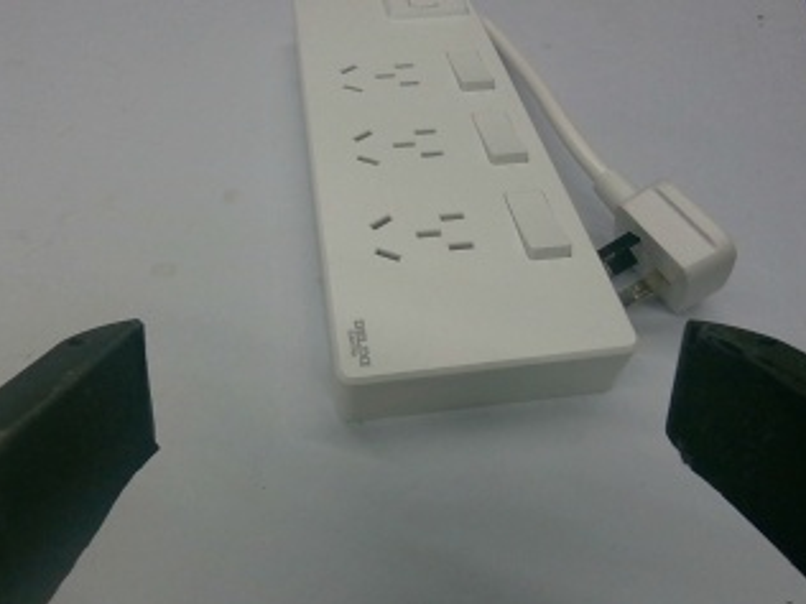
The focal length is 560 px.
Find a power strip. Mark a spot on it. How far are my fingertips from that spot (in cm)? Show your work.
Where the fingertips would meet: pixel (399, 337), depth ≈ 11.2 cm
Power strip: pixel (478, 319), depth ≈ 15.9 cm
Ahead = object depth - fingertip depth = 15.9 - 11.2 = 4.7 cm
Right of the fingertips ≈ 2.6 cm
Down from the fingertips ≈ -0.2 cm
Distance = sqrt(ahead^2 + right^2 + down^2) = sqrt(4.7^2 + 2.6^2 + (-0.2)^2) = 5.4 cm
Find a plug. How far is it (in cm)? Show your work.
Pixel: (684, 248)
Edges: (669, 183), (683, 310)
Size in the image = sqrt((683 - 669)^2 + (310 - 183)^2) = 128 px
Actual size ≈ 4.1 cm
Distance = focal length * actual size / size in the image = 560 * 4.1 / 128 = 17.9 cm
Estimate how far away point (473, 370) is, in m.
0.151
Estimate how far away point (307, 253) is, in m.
0.206
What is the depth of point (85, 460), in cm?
7.4
